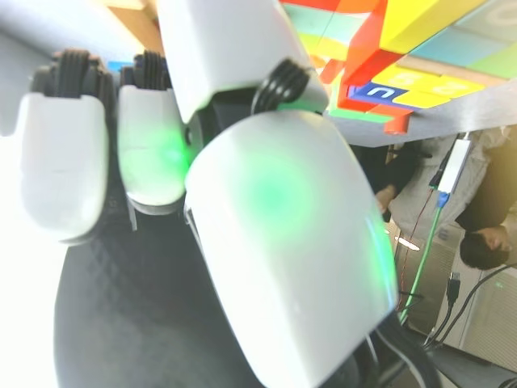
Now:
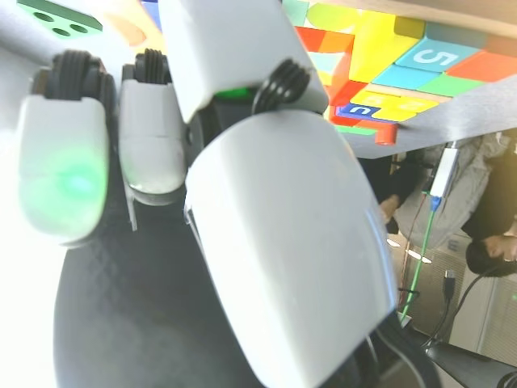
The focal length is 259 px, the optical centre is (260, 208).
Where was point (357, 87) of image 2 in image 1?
[385, 62]
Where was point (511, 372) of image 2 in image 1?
[512, 378]
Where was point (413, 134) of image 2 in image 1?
[426, 123]
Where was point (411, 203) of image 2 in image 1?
[406, 193]
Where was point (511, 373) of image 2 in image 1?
[512, 379]
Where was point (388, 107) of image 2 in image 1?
[417, 89]
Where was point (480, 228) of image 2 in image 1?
[474, 219]
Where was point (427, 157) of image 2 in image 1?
[425, 146]
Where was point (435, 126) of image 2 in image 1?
[451, 115]
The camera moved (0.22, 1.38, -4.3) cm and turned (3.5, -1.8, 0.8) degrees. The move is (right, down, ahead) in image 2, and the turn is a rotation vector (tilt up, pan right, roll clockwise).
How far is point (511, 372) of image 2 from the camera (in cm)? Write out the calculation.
Match in image 1: (512, 378)
Lens distortion: too large to triangulate
Estimated depth ≈ 37.6 cm
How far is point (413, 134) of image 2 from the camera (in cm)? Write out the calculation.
Match in image 1: (426, 123)
Lens distortion: too large to triangulate
Estimated depth ≈ 41.3 cm
